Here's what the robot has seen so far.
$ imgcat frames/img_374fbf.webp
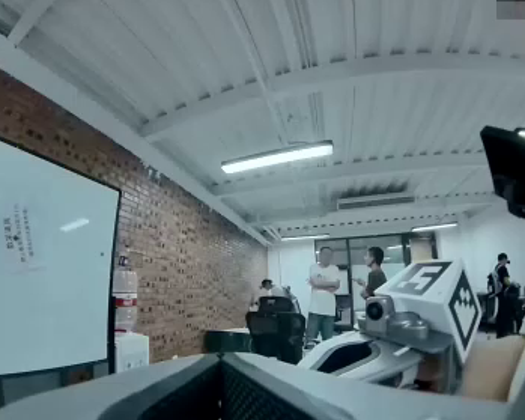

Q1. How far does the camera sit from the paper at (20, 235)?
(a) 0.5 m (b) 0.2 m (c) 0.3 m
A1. (a) 0.5 m

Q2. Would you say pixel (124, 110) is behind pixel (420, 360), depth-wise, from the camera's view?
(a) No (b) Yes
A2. (b) Yes

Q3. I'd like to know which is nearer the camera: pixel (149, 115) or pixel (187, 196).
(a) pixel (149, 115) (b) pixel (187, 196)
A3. (a) pixel (149, 115)

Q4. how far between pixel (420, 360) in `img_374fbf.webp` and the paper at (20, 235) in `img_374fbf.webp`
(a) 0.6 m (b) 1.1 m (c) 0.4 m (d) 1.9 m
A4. (b) 1.1 m

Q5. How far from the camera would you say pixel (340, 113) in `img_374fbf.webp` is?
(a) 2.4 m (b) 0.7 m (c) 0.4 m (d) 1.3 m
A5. (a) 2.4 m

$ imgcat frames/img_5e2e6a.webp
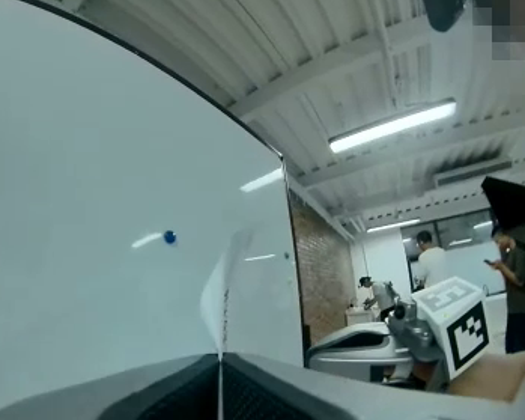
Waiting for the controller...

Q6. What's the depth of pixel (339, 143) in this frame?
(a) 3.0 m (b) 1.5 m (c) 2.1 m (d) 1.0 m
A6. (c) 2.1 m

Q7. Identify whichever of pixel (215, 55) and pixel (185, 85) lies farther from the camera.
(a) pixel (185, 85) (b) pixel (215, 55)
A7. (b) pixel (215, 55)

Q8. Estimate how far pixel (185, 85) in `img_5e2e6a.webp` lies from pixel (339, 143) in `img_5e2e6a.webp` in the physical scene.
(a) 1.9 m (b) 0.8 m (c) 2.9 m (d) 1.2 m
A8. (a) 1.9 m

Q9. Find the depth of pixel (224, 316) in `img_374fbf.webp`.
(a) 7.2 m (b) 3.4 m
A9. (b) 3.4 m

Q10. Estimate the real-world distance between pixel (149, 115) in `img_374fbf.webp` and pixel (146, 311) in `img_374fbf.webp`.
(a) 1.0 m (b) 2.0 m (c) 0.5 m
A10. (b) 2.0 m

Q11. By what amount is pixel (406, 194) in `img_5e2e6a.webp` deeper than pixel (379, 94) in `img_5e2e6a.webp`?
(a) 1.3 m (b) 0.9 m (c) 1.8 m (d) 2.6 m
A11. (c) 1.8 m

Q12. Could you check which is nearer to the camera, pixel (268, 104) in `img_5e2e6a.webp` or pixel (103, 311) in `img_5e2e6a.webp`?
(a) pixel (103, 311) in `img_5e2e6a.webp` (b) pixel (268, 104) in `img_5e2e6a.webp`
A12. (a) pixel (103, 311) in `img_5e2e6a.webp`

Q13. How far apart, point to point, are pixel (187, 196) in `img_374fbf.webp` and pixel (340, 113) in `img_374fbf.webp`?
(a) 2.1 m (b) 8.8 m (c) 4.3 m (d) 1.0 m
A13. (a) 2.1 m

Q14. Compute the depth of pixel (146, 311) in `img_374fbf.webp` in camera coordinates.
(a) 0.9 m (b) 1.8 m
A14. (b) 1.8 m

